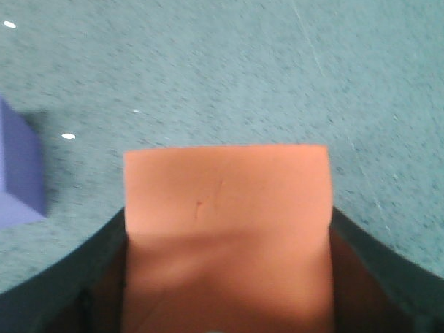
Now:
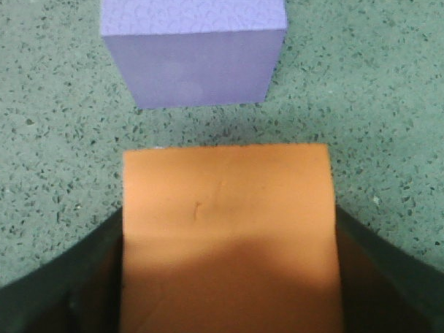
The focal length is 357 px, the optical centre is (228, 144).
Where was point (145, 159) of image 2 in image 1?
moved
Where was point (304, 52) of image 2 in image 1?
[74, 173]
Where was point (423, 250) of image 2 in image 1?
hidden
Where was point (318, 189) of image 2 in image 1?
moved
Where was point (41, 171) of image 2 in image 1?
out of view
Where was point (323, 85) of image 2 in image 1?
[88, 196]
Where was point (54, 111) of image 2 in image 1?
out of view
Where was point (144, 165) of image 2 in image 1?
moved
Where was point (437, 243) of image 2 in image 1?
hidden
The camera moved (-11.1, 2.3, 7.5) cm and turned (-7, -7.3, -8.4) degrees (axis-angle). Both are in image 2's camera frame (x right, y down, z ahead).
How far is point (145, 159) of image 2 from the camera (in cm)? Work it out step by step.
Match in image 1: it moved, so can't triangulate
Depth ~ 9.8 cm
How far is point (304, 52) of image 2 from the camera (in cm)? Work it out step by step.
Match in image 1: (74, 173)
Lens distortion: small
Without the rotation = (74, 173) rotated by (7, 7.3, 8.4) degrees = (126, 111)
Shift in x = 126 - 304 = -178 px
Pixels from centre = 126 - 228 = -102 px
Depth = (focal length * move right - pixels from centre * move ahead) / shift = (357 * (-11.1) - (-102) * 7.5) / (-178) = (-3962.7 - (-765)) / (-178) = -3197.7 / (-178) = 18.0 cm
